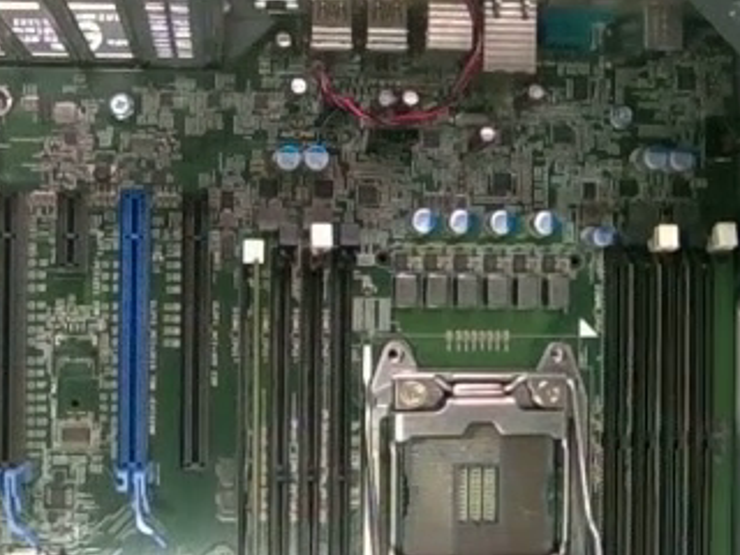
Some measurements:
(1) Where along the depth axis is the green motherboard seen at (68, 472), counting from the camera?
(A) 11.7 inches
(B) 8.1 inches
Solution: (A)
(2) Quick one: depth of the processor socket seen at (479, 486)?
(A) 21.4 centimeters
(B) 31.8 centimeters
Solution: (B)
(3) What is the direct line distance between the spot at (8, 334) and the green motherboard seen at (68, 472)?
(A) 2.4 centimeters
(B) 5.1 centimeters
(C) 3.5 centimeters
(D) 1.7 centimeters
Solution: (B)
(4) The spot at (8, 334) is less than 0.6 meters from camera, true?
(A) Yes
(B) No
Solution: (A)
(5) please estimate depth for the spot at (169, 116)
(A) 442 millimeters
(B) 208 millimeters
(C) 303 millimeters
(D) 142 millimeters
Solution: (C)
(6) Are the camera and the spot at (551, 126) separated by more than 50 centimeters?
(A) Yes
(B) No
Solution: (B)
